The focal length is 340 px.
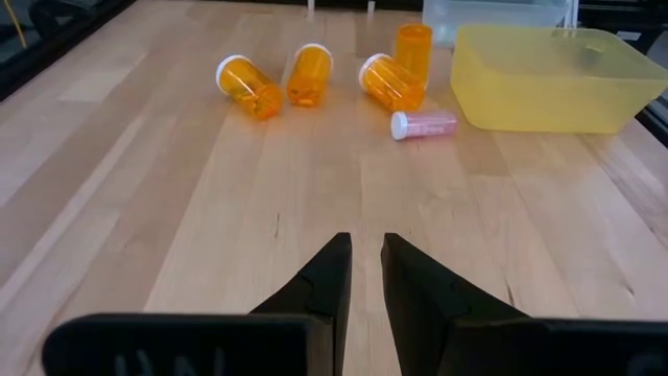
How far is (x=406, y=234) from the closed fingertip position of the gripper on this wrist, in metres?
0.158

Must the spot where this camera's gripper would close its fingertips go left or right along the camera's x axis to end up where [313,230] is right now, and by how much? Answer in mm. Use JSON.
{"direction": "left", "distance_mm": 28}

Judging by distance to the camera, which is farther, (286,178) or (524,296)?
(286,178)

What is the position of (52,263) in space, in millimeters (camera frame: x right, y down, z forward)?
(-194, 49, 228)

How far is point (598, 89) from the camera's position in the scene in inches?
12.63

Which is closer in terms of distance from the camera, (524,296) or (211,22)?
(524,296)

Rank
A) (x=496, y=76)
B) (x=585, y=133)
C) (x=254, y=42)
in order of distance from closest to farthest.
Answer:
(x=496, y=76)
(x=585, y=133)
(x=254, y=42)

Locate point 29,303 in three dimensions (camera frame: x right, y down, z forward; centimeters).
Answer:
(-19.0, 6.9, 20.8)

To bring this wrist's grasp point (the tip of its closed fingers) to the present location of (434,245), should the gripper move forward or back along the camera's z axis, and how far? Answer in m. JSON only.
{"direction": "forward", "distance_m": 0.146}

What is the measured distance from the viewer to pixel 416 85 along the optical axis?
365mm

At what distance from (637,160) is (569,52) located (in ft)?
0.513

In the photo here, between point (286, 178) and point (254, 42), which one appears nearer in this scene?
point (286, 178)

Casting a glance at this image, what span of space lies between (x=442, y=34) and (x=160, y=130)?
412 mm

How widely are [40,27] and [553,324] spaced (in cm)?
67.1

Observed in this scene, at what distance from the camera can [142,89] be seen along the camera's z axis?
39.0 cm

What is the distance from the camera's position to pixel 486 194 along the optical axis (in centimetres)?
29.7

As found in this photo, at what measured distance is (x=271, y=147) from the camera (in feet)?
1.073

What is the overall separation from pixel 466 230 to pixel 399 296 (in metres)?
0.203

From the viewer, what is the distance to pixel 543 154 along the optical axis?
13.46 inches

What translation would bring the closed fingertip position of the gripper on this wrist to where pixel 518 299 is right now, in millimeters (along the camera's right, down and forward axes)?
(112, 54, 118)

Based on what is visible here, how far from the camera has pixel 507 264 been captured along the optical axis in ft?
0.807

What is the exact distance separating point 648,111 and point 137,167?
56.2cm

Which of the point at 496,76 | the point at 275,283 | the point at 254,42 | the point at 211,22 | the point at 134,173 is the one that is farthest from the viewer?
the point at 211,22

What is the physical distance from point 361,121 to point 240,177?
0.146m

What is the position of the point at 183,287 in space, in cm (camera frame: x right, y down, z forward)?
(-10.1, 6.3, 22.0)

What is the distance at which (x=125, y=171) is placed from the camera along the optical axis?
11.60 inches

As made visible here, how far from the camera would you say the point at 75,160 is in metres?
0.301
